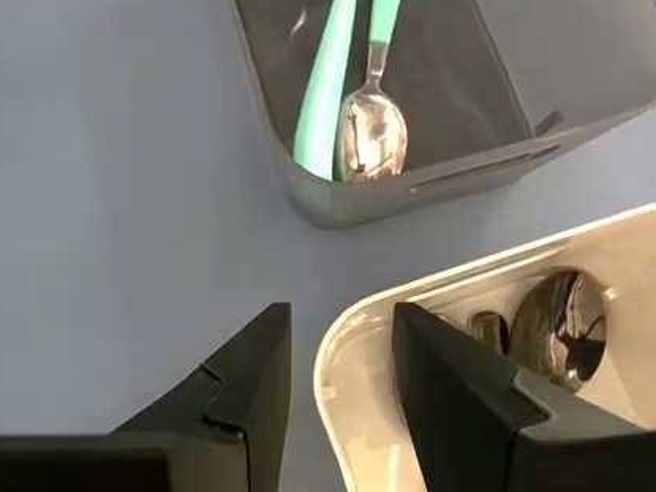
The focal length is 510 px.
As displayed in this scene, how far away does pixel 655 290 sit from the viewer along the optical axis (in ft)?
0.64

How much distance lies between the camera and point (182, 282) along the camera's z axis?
0.738 feet

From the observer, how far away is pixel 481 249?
9.45 inches

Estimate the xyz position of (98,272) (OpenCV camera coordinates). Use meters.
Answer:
(-0.101, 0.012, 0.223)

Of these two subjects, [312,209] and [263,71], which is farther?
[263,71]

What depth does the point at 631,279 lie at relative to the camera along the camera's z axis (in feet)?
0.67

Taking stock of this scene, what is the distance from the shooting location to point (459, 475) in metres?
0.08

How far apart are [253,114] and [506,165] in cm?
12.0

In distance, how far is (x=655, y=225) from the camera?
17.2cm

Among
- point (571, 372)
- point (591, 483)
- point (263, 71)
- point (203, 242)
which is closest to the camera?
point (591, 483)

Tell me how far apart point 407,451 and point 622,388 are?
3.84 inches

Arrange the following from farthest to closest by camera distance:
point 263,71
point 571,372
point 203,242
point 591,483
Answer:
point 263,71, point 203,242, point 571,372, point 591,483

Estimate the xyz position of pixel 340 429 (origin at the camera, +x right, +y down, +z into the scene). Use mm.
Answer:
(5, 75, 212)

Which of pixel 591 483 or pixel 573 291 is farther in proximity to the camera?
pixel 573 291

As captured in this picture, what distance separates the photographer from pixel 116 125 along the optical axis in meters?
0.24

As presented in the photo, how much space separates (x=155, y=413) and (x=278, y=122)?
199 millimetres

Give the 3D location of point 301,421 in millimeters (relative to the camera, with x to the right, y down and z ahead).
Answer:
(-11, 73, 215)

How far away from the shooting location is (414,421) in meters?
0.10

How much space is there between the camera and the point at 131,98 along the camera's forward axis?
0.24m

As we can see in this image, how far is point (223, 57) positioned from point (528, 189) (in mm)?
160

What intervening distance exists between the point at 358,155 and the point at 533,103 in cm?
9.5

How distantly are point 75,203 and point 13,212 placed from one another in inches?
1.08

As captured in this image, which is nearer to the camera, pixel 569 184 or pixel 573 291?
pixel 573 291
